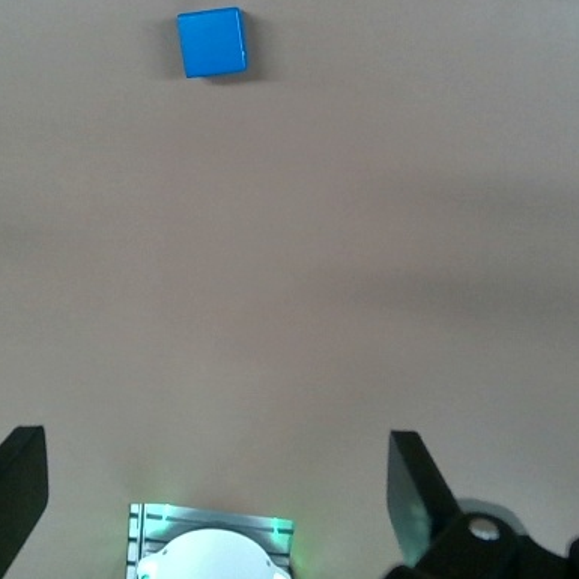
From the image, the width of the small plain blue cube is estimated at 5.1 cm.
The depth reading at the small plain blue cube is 46.0 cm.
